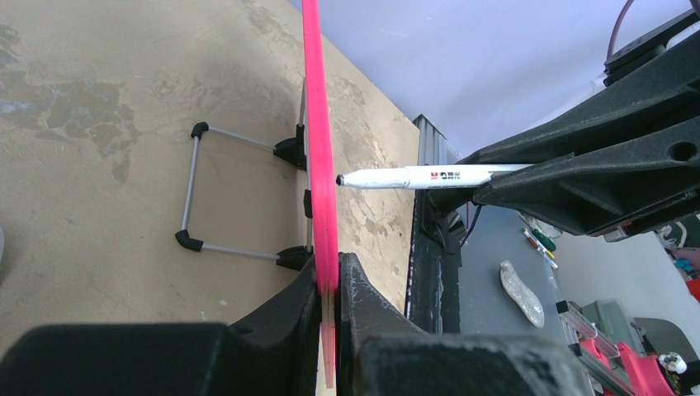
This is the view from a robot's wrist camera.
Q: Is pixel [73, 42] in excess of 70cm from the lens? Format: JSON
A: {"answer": false}
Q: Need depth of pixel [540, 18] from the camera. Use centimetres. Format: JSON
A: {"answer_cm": 70.7}
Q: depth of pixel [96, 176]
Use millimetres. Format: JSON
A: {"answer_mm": 301}
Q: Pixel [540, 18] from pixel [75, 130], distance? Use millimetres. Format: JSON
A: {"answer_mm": 797}
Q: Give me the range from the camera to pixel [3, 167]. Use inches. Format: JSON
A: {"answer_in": 10.2}
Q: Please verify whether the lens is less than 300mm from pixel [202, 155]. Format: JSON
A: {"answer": false}
